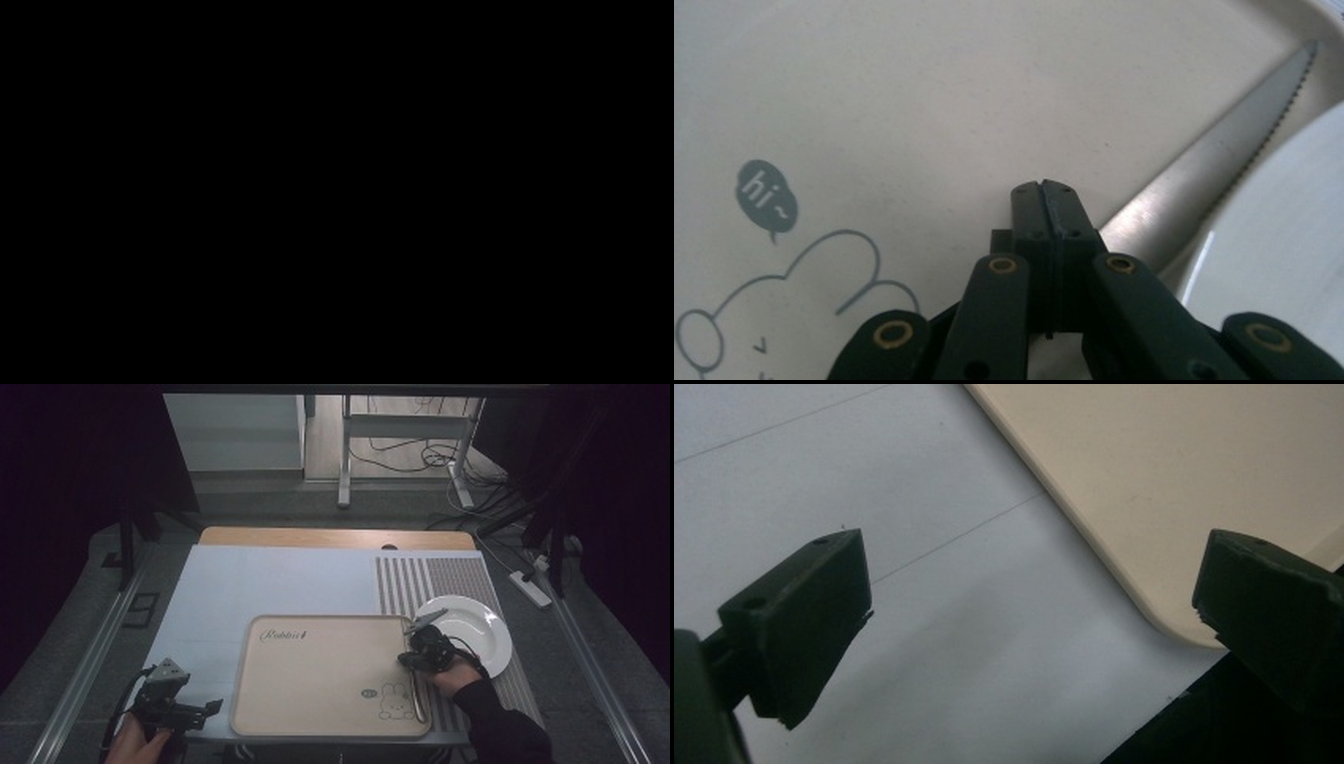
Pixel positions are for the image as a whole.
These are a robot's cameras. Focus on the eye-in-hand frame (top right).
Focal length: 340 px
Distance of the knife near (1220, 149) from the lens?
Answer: roughly 111 millimetres
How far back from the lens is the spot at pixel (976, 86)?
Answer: roughly 123 millimetres
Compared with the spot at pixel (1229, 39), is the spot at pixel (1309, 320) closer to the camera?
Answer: yes
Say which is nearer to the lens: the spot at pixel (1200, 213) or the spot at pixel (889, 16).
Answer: the spot at pixel (1200, 213)
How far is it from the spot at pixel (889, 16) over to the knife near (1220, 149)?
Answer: roughly 128 millimetres
